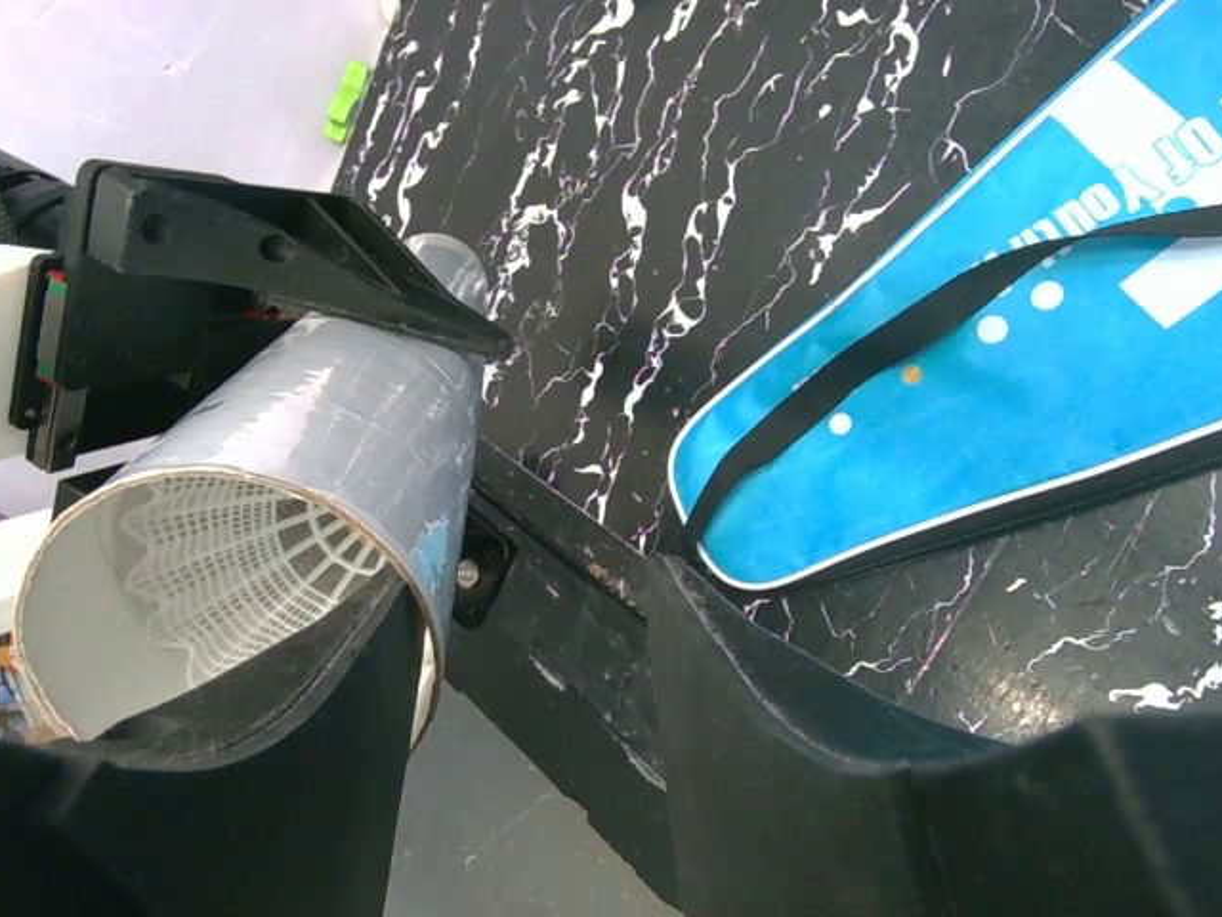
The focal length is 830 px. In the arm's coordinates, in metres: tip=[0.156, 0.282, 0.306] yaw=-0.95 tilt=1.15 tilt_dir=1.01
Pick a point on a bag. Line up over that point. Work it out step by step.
Bag: pixel (1119, 354)
Spot straight below the gripper: (967, 581)
Error right in the picture ≈ 0.067 m
Error up in the picture ≈ 0.090 m
Picture right, in the arm's axes = (cos(yaw), sin(yaw)) = (cos(-0.95), sin(-0.95)) = (0.582, -0.813)
Picture up, in the arm's axes = (-sin(yaw), cos(yaw)) = (0.813, 0.582)
Move = error right * picture right + error up * picture up = 0.067 * (0.582, -0.813) + 0.090 * (0.813, 0.582) = (0.112, -0.002) m
Target = tip + move = (0.156, 0.282) + (0.112, -0.002) = (0.268, 0.280) m
Length of the move = sqrt(0.112^2 + (-0.002)^2) = 0.112 m
Lined up already (within 0.02 m)? 0.112 >= 0.02, so no
